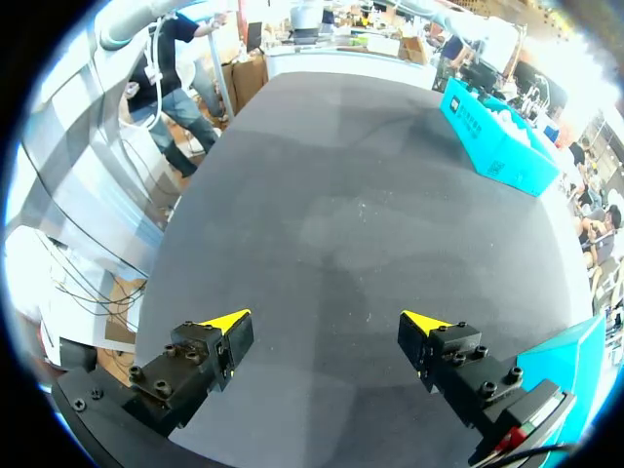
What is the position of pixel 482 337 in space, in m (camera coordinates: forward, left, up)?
(0.219, -0.239, -0.150)

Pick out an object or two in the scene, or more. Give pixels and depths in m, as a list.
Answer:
- dark table (341, 214): 0.312 m

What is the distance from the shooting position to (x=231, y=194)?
33.1 cm

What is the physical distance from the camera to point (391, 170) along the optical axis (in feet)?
1.19

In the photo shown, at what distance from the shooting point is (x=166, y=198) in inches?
40.23

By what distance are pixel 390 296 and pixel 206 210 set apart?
32.8 cm

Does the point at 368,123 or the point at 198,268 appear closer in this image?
the point at 198,268

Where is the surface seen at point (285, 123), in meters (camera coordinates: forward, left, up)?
(0.438, 0.100, 0.286)

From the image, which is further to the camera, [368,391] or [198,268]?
[198,268]

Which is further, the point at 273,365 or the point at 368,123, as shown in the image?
the point at 368,123

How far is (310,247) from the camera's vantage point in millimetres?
286

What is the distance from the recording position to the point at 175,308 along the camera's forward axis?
0.23 meters

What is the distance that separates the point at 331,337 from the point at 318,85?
29.49 inches

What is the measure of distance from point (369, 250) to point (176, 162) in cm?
150.0

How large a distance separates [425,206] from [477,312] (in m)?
0.20

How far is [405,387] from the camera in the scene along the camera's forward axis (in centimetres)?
19.7

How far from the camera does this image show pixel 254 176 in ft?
1.15

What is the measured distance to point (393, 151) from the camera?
0.39m
